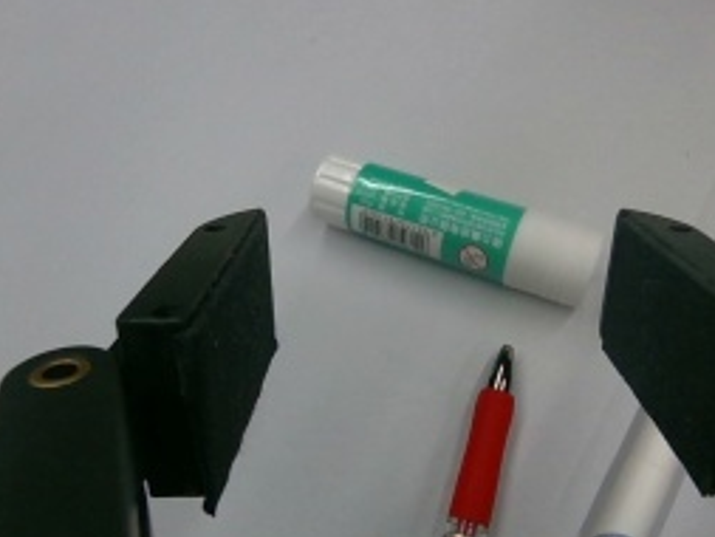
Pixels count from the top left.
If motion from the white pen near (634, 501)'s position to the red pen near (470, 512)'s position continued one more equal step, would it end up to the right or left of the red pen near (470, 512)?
left

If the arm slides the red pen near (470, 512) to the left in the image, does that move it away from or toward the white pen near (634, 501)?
away from

